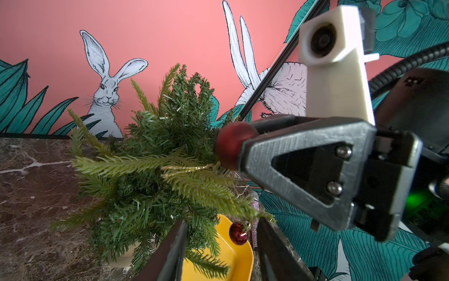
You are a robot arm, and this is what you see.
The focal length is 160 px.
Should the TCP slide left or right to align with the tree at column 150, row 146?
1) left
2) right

1) left

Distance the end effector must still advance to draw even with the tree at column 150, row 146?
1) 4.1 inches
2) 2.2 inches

1) 4.1 inches

